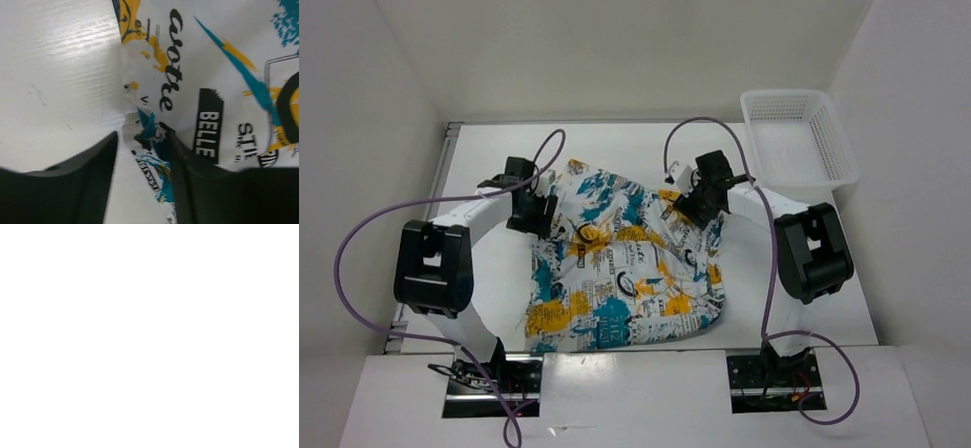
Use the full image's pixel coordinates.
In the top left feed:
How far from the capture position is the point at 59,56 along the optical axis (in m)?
0.140

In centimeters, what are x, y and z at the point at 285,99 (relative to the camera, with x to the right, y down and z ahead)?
(9.5, -1.0, 12.7)

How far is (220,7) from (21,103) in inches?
6.77

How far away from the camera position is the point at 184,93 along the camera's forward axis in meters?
0.132

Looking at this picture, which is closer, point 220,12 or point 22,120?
point 220,12

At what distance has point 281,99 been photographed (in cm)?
12.8

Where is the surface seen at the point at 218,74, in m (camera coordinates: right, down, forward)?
(0.048, -0.027, 0.126)

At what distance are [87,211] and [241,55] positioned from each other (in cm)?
12.8

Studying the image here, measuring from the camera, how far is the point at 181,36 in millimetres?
119

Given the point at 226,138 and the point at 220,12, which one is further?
the point at 226,138

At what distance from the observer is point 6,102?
157 millimetres

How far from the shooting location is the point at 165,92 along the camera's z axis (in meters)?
0.133

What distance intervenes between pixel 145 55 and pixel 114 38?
2.9 cm

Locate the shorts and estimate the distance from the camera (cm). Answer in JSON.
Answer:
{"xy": [210, 70], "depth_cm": 12.6}

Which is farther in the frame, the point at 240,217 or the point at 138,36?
the point at 138,36

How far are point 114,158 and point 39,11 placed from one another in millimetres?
115

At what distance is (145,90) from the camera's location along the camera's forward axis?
13.4 cm

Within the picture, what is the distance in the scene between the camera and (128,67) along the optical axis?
0.132 meters
